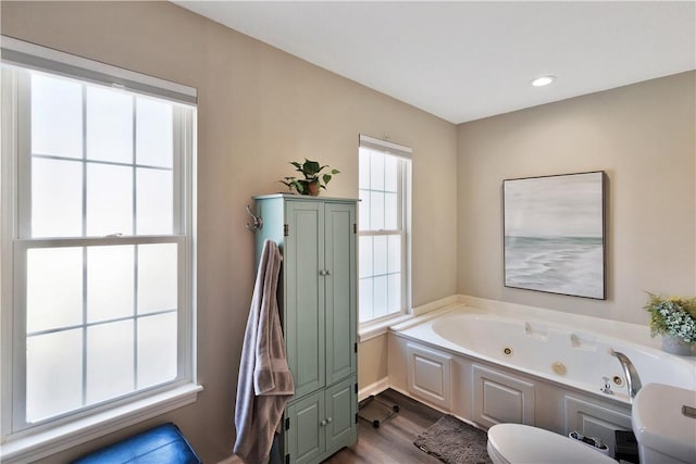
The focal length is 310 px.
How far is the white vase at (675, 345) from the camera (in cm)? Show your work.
Opposite edges: (661, 342), (693, 349)
Actual size ≈ 21.8 cm
Apparent size = √((693 - 661)² + (349 - 342)²) = 33 px
Distance = focal length · actual size / apparent size = 310 · 21.8 / 33 = 204.8 cm
